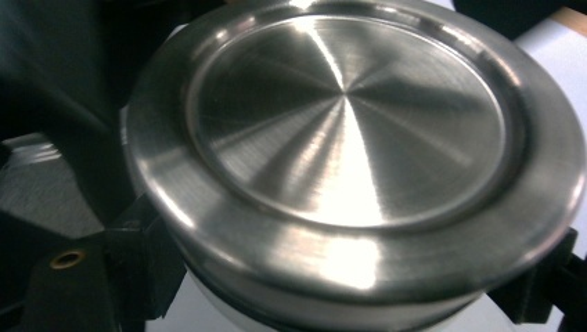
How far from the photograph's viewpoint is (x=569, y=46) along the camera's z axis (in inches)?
13.67

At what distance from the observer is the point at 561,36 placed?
362mm

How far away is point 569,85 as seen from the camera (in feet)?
0.998
